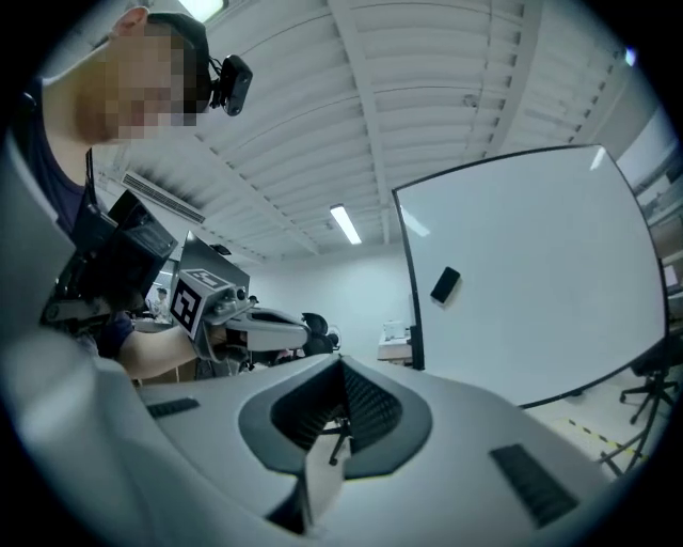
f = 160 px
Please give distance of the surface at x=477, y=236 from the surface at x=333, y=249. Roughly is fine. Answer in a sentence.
The surface at x=477, y=236 and the surface at x=333, y=249 sit about 358cm from each other.

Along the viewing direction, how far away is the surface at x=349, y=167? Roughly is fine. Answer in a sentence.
From the lens, the surface at x=349, y=167 is about 183cm away.

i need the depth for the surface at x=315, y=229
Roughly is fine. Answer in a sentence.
The surface at x=315, y=229 sits 323cm from the camera.

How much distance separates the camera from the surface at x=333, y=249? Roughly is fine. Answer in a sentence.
Looking through the camera, the surface at x=333, y=249 is about 394cm away.

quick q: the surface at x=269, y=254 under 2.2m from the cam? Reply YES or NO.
NO.

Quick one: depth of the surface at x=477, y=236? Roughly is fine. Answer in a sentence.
The distance from the camera to the surface at x=477, y=236 is 44cm.

